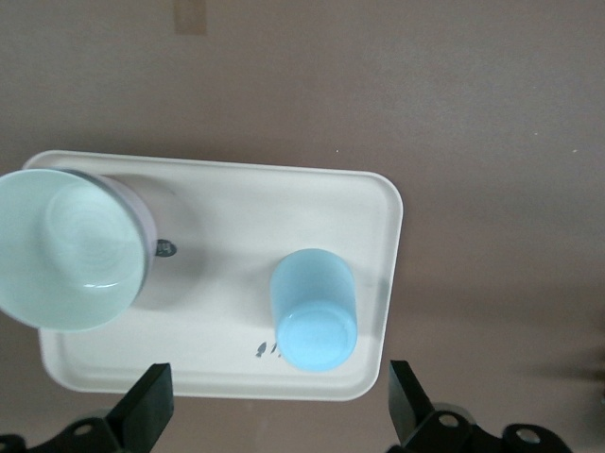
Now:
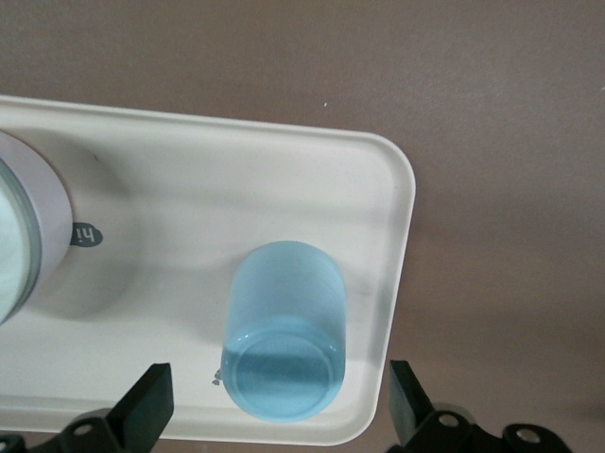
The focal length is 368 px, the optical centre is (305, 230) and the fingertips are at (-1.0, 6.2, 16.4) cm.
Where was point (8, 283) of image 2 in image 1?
[134, 280]
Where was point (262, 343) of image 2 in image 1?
[302, 320]
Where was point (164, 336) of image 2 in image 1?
[221, 321]
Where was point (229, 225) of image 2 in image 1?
[268, 238]
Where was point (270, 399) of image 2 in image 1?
[308, 356]
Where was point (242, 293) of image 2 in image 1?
[283, 287]
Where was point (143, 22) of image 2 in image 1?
[207, 100]
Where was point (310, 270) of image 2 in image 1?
[329, 269]
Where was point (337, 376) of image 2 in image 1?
[352, 340]
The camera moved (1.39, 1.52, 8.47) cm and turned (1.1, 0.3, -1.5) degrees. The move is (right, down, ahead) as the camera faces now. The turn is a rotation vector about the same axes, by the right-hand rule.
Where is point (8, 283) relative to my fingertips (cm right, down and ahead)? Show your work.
Match in image 1: (134, 280)
Lens distortion: small
Without the rotation = (134, 280) rotated by (-1.1, -0.3, 1.5) degrees = (130, 283)
Parallax in x = 130 - 8 = 122 px
Pixels from centre = 130 - 305 = -175 px
Depth = (focal length * move right - pixels from centre * move ahead) / parallax = (368 * 1.39 - (-175) * 8.47) / 122 = (511.52 - (-1482.25)) / 122 = 1993.77 / 122 = 16.3 cm
Right of the camera ≈ -13.3 cm
Down from the camera ≈ 2.4 cm
Offset = (right, down, depth) - fingertips = (-13.3, 2.4, 16.3) - (-1.0, 6.2, 16.4) = (-12.3, -3.8, -0.1) cm
Between the fingers? no
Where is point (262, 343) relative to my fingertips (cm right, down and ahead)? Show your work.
Match in image 1: (302, 320)
Lens distortion: small
Without the rotation = (302, 320) rotated by (-1.1, -0.3, 1.5) degrees = (298, 327)
Parallax in x = 298 - 262 = 36 px
Pixels from centre = 298 - 305 = -7 px
Depth = (focal length * move right - pixels from centre * move ahead) / parallax = (368 * 1.39 - (-7) * 8.47) / 36 = (511.52 - (-59.29)) / 36 = 570.81 / 36 = 15.9 cm
Right of the camera = (x - centre x) * depth / focal length = (262 - 305) * 15.9 / 368 = -1.9 cm
Down from the camera = (y - centre y) * depth / focal length = (343 - 230) * 15.9 / 368 = 4.9 cm
Offset = (right, down, depth) - fingertips = (-1.9, 4.9, 15.9) - (-1.0, 6.2, 16.4) = (-0.9, -1.3, -0.5) cm
Between the fingers? maybe
